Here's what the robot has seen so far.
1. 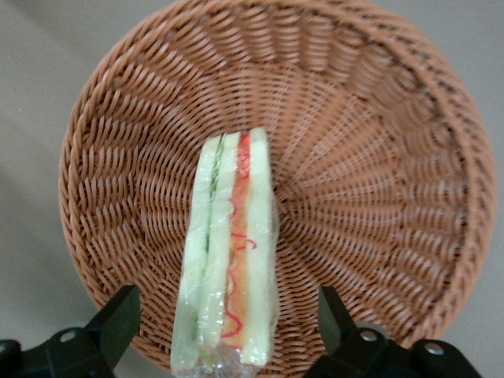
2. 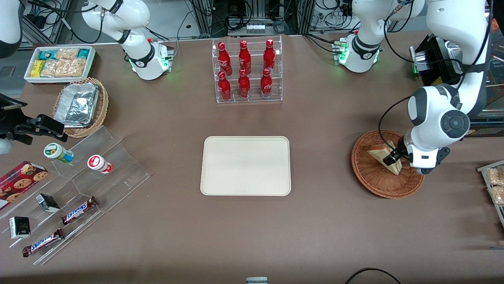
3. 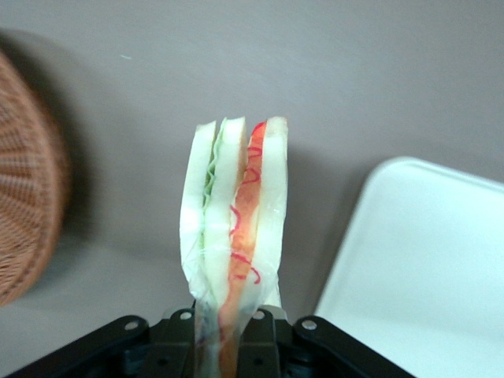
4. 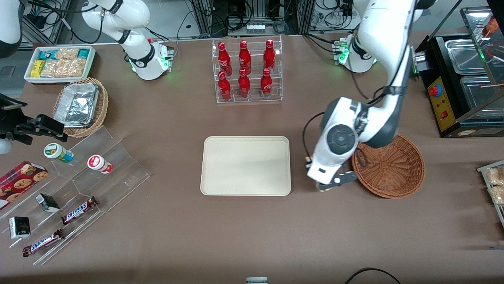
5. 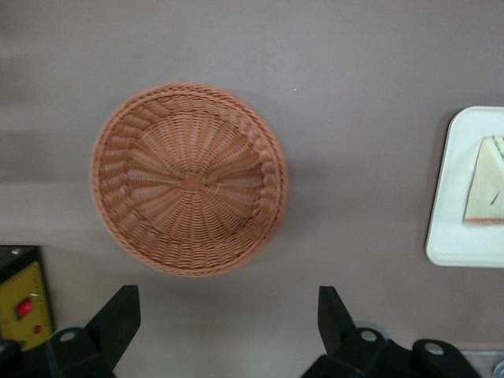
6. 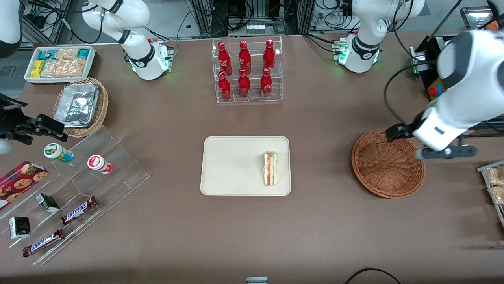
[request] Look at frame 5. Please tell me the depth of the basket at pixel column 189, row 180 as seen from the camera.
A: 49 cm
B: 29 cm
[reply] A
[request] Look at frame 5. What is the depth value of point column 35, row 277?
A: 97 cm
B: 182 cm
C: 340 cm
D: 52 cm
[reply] D
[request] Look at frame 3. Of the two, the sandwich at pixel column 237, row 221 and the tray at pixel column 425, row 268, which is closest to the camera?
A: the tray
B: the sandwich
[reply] B
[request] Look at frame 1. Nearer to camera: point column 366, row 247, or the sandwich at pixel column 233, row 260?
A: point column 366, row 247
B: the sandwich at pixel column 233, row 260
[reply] B
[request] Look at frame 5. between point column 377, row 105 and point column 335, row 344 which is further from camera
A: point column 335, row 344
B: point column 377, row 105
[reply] B
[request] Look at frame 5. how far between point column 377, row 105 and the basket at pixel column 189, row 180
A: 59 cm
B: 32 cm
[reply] B
